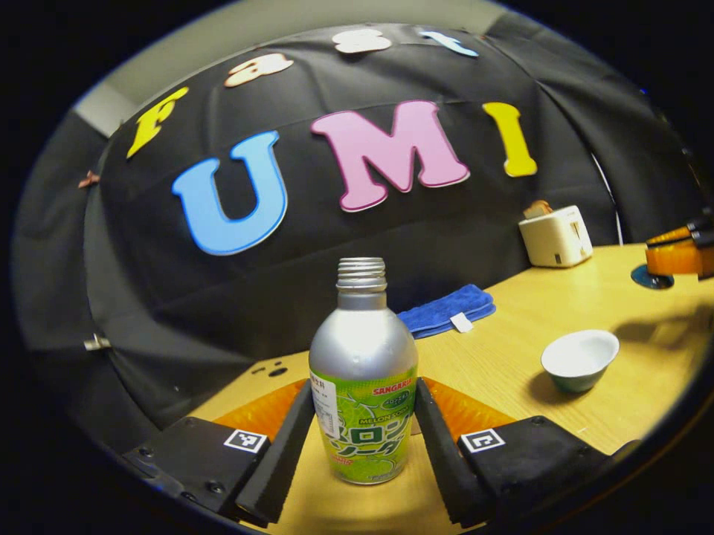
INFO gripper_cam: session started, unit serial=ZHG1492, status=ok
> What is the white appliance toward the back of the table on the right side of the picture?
It is a white toaster with what looks like bread sticking out of the top.
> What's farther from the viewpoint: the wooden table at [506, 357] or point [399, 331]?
the wooden table at [506, 357]
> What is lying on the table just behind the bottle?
A folded blue cloth is lying on the table behind the bottle.
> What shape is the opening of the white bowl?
The bowl's opening is round.
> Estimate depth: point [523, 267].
63.8 centimeters
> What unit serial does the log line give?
The unit serial in the log line is ZHG1492.
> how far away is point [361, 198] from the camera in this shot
54.3 centimeters
